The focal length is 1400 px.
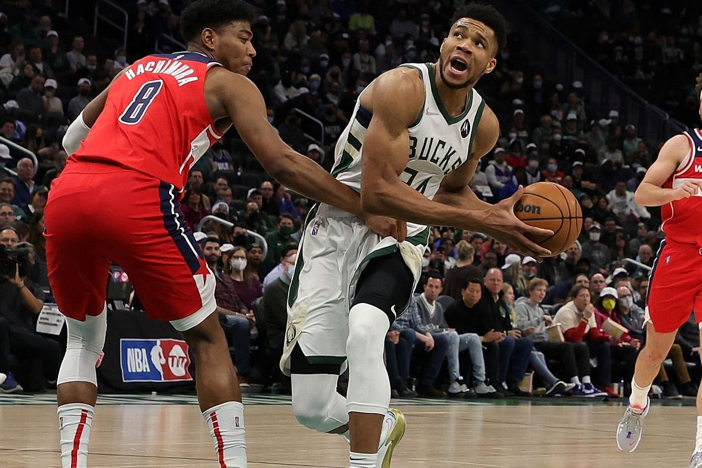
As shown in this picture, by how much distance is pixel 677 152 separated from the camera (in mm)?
8451

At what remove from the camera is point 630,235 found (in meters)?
23.1

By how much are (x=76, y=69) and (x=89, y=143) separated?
1530 centimetres

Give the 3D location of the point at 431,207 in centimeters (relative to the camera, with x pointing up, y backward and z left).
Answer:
(10, -502, -29)

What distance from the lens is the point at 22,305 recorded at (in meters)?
13.9

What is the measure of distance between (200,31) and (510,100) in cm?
2199

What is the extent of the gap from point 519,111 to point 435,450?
16745mm

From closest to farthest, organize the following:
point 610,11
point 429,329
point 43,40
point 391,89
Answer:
point 391,89
point 429,329
point 43,40
point 610,11

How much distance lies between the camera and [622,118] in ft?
94.5

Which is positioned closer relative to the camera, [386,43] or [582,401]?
[582,401]

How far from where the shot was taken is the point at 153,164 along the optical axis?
17.7 ft

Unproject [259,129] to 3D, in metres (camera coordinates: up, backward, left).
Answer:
(0.39, -5.25, 0.34)

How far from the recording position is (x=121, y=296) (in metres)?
15.0

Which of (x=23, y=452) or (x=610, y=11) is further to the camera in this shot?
(x=610, y=11)

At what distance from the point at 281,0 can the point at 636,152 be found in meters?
7.06

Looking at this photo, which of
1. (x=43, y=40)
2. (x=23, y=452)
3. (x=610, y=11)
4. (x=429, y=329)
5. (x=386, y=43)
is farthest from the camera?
(x=610, y=11)

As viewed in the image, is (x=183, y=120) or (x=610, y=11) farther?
(x=610, y=11)

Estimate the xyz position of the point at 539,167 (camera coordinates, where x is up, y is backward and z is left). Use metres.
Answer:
(1.17, -24.50, -3.30)

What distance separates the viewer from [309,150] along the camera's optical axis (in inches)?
826

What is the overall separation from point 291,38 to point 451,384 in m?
9.54

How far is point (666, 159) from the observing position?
27.7ft

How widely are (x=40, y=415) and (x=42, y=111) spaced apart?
8458mm

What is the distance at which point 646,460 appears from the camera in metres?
9.10
